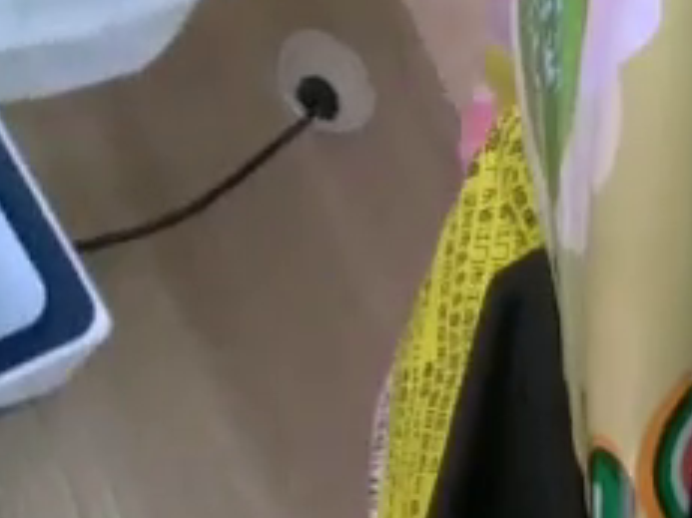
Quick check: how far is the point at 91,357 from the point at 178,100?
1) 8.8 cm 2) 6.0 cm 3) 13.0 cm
3
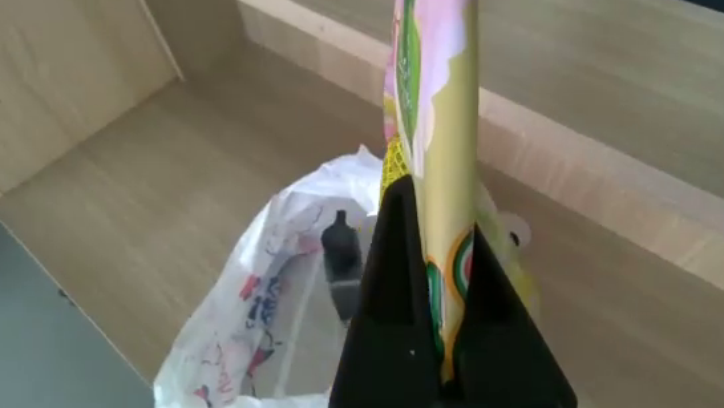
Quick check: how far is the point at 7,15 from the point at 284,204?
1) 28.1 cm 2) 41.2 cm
2
